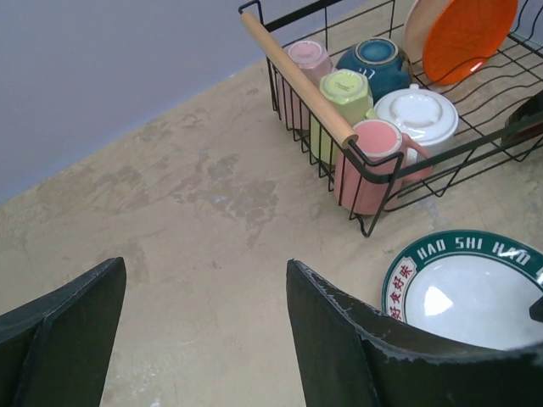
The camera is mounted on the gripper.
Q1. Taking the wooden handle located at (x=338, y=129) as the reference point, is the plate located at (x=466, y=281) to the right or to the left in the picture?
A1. right

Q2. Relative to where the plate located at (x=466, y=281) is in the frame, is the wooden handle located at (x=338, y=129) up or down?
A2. up

